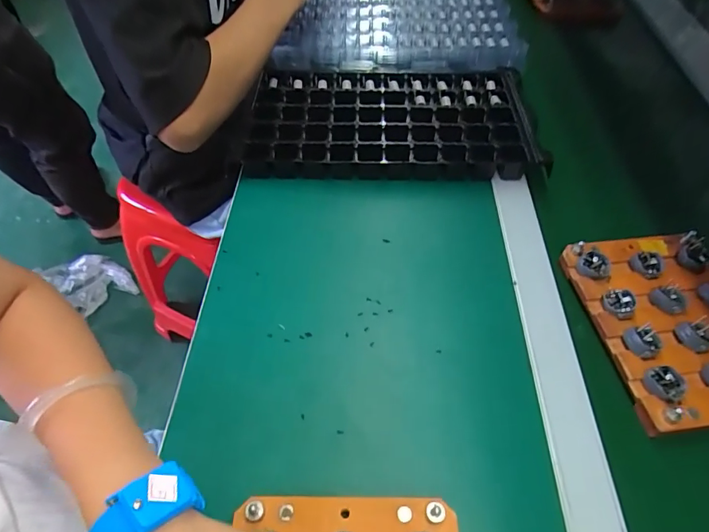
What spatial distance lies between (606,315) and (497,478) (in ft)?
0.597

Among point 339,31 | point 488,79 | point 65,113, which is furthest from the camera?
point 65,113

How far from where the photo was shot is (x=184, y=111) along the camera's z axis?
0.454 metres

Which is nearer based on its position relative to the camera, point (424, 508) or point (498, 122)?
point (424, 508)

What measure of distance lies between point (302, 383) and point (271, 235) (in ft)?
0.573

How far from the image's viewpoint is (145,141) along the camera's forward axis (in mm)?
691

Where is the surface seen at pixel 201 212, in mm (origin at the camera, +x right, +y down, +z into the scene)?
(-244, -84, 719)

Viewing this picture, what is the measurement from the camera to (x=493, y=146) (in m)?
0.523

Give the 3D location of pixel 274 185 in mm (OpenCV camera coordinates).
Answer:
(-96, -96, 540)

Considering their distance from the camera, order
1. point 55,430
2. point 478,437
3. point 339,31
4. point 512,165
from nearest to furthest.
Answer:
point 55,430 < point 478,437 < point 512,165 < point 339,31

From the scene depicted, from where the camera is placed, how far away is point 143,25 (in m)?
0.421

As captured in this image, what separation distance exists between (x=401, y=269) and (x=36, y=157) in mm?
1002

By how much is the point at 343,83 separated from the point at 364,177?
16.1 cm

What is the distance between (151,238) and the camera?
887 millimetres

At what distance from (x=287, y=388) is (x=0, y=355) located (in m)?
0.197

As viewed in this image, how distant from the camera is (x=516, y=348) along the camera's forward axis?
401 mm

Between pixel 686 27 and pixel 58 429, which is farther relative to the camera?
pixel 686 27

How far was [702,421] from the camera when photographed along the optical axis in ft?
1.163

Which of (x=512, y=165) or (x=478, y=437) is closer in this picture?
(x=478, y=437)

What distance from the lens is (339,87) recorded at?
601 mm

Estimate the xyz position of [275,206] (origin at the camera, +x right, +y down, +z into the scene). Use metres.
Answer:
(-0.091, -0.069, 0.518)

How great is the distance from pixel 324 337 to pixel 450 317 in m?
0.116

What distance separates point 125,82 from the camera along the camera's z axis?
0.453 m
